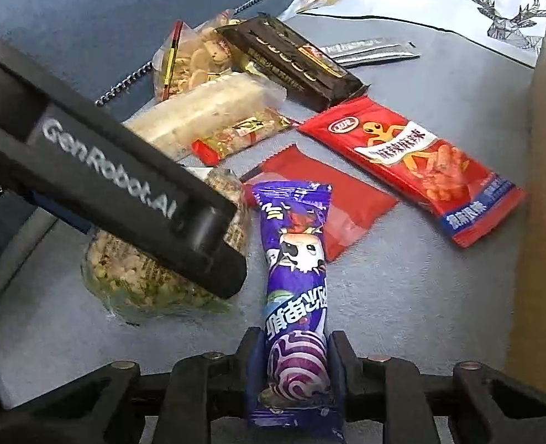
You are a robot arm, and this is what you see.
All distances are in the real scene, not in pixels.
1. How far do you reckon the point at [140, 56] is from the point at [157, 74]? Reply in plain English.
Roughly 28 mm in a straight line.
2. Depth comparison between the point at [451, 386] and the purple candy packet: which is farther? Reply in plain English. (Use 'None' if it's out of view.)
The purple candy packet, I'd say.
